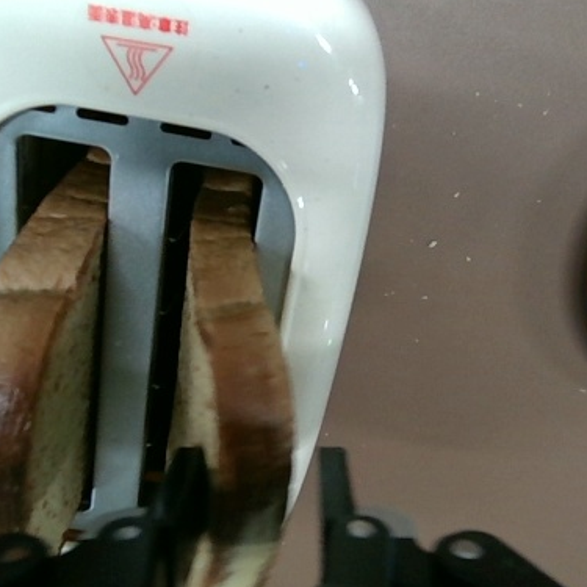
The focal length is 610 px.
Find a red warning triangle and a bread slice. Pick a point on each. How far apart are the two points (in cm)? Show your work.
Red warning triangle: at (140, 58), depth: about 14.5 cm
Bread slice: at (14, 409), depth: about 12.9 cm
Offset in the image plane: about 8.3 cm
Depth offset = 14.5 - 12.9 = 1.6 cm
Distance = sqrt(offset in the image plane^2 + depth offset^2) = sqrt(8.3^2 + 1.6^2) = 8.5 cm
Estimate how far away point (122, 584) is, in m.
0.097
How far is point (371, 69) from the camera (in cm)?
15.4
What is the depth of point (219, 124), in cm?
15.3
